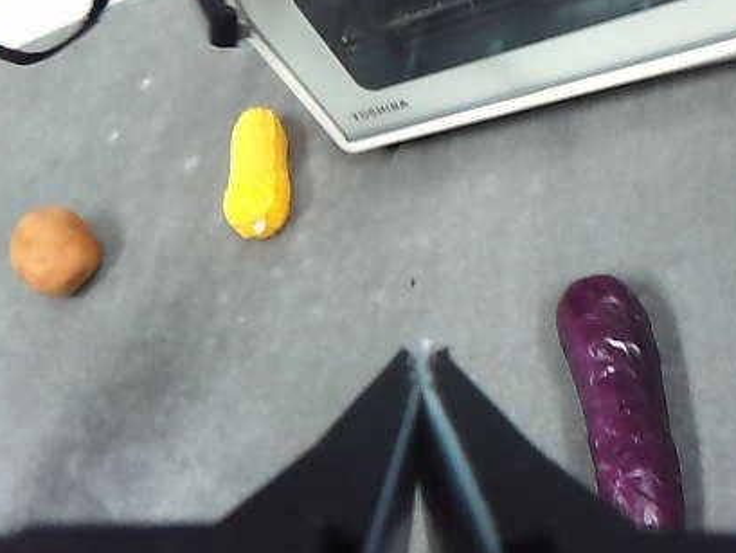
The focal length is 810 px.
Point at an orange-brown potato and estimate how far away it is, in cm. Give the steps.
Position in the image: (56, 249)
Edges: (22, 217), (88, 283)
Apparent size = √((88 - 22)² + (283 - 217)²) = 93 px
Real size ≈ 7.3 cm
Depth = focal length · real size / apparent size = 810 · 7.3 / 93 = 63.6 cm
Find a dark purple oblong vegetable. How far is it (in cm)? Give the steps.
Position in the image: (621, 397)
Edges: (584, 415), (664, 395)
Apparent size = √((664 - 584)² + (415 - 395)²) = 82 px
Real size ≈ 3.5 cm
Depth = focal length · real size / apparent size = 810 · 3.5 / 82 = 34.6 cm
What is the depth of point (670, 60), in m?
0.454
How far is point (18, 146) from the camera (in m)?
0.852
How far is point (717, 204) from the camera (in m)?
0.421
